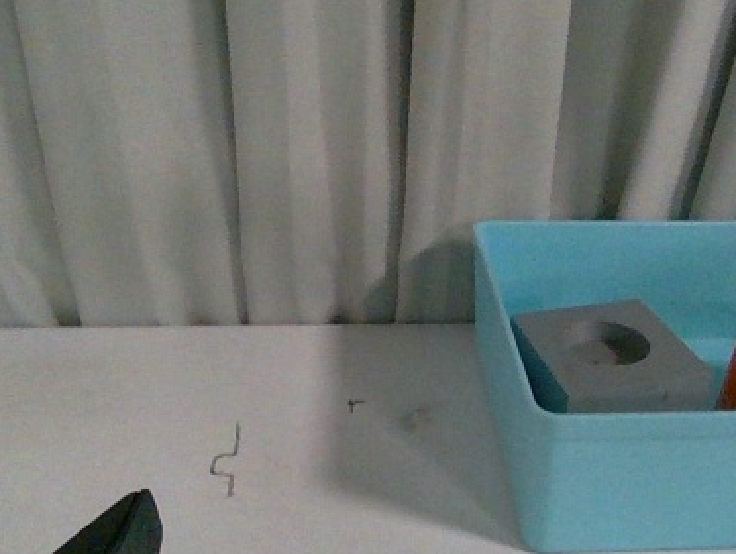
| range the surface at (x=169, y=144) to the surface at (x=422, y=340) | 9.4 in |
| camera-to-surface at (x=676, y=154) distance | 22.6 in |
| depth of the surface at (x=130, y=513) | 3.6 in |
| sensor-to-surface at (x=301, y=2) distance | 19.7 in |
| camera range to the surface at (x=322, y=415) | 21.0 in |
| the surface at (x=328, y=484) camera depth | 18.6 in |
| the surface at (x=169, y=144) distance to camera | 21.8 in |
